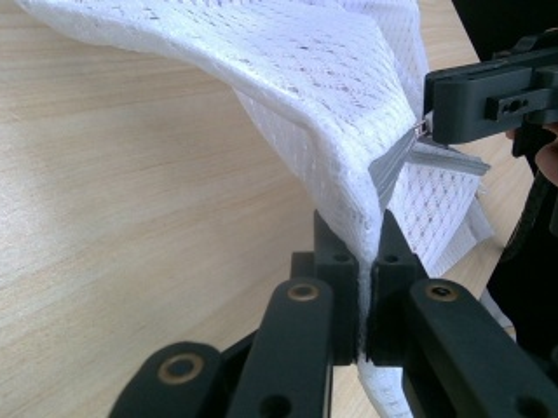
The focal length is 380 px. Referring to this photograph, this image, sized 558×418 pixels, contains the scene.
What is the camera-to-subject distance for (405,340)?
75 millimetres

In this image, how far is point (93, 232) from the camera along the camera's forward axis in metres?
0.128

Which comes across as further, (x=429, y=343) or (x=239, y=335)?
(x=239, y=335)

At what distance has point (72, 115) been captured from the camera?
13.3 cm

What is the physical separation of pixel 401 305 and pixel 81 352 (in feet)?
0.315

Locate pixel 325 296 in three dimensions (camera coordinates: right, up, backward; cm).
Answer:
(0.9, -1.6, -7.0)

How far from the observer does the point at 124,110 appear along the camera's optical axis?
0.142 metres

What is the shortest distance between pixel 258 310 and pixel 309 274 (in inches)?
3.02

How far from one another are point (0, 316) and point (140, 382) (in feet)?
0.255

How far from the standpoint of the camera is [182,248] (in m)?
0.144

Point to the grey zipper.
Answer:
(398, 161)

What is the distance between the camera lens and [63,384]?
11.3cm

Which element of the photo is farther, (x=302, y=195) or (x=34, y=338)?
(x=302, y=195)

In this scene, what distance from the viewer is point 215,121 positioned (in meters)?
0.165

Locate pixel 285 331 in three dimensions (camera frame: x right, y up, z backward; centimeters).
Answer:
(0.1, -2.0, -6.1)

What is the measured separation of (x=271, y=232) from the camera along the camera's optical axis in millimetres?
170

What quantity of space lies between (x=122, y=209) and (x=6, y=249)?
0.034 metres

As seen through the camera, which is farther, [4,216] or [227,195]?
[227,195]
